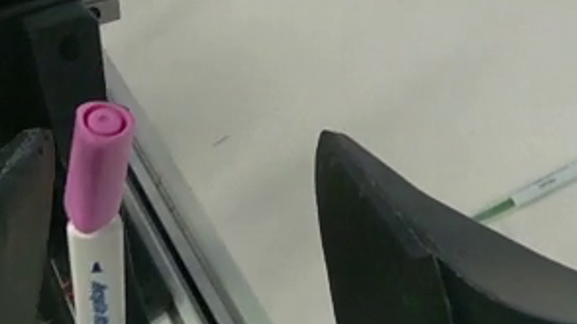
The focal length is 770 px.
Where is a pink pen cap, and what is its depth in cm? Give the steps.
Pixel: (103, 124)
Edge pixels: (68, 163), (126, 172)
Apparent size = sqrt((126 - 68)^2 + (172 - 163)^2) = 59 px
Real size: about 1.2 cm
Depth = focal length * real size / apparent size = 770 * 1.2 / 59 = 15.7 cm
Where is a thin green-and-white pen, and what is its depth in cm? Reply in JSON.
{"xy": [574, 169], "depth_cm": 50.5}
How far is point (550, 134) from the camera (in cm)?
52.4
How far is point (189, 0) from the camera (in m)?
0.728
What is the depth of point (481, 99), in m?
0.558
